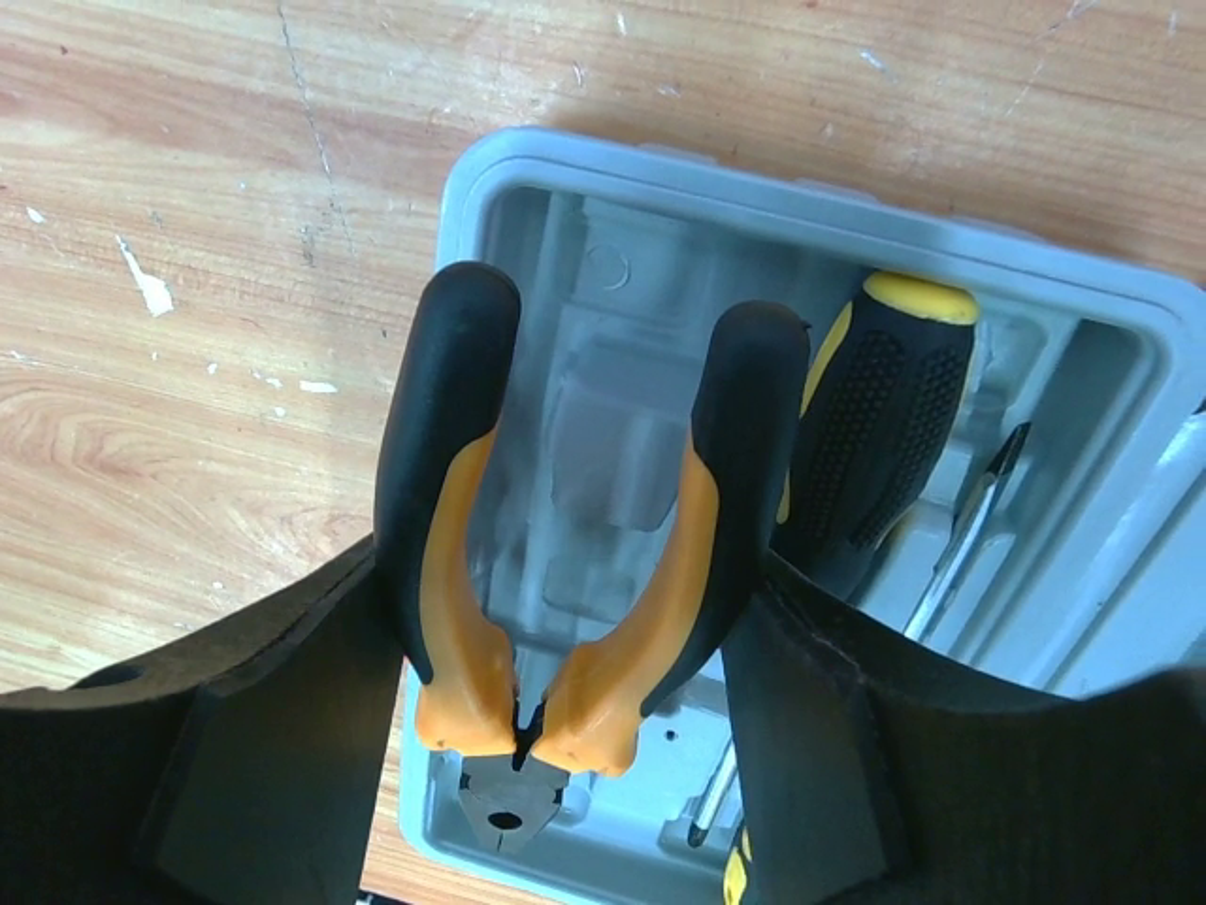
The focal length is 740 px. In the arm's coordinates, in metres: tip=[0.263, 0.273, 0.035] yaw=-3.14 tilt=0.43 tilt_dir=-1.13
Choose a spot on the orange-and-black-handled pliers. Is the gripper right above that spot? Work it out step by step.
Orange-and-black-handled pliers: pixel (617, 677)
Where the gripper would land: (580, 507)
Gap right in the picture ≈ 0.016 m
Gap up in the picture ≈ -0.004 m
Picture right, in the arm's axes = (cos(yaw), sin(yaw)) = (cos(-3.14), sin(-3.14)) = (-1.000, -0.002)
Picture up, in the arm's axes = (-sin(yaw), cos(yaw)) = (0.002, -1.000)
Move = gap right · picture right + gap up · picture up = 0.016 · (-1.000, -0.002) + (-0.004) · (0.002, -1.000) = (-0.016, 0.004) m
New position = tip + move = (0.263, 0.273) + (-0.016, 0.004) = (0.247, 0.277) m
Length of the move = √((-0.016)² + 0.004²) = 0.016 m
Lined up (within 0.02 m)? 0.016 < 0.02, so yes
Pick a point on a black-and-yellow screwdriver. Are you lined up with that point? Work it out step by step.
Black-and-yellow screwdriver: pixel (890, 368)
Where the gripper would land: (580, 507)
Gap right in the picture ≈ 0.054 m
Gap up in the picture ≈ 0.046 m
Picture right, in the arm's axes = (cos(yaw), sin(yaw)) = (cos(-3.14), sin(-3.14)) = (-1.000, -0.002)
Picture up, in the arm's axes = (-sin(yaw), cos(yaw)) = (0.002, -1.000)
Move = gap right · picture right + gap up · picture up = 0.054 · (-1.000, -0.002) + 0.046 · (0.002, -1.000) = (-0.054, -0.046) m
New position = tip + move = (0.263, 0.273) + (-0.054, -0.046) = (0.209, 0.227) m
Length of the move = √((-0.054)² + (-0.046)²) = 0.071 m
Lined up (within 0.02 m)? 0.071 ≥ 0.02, so no
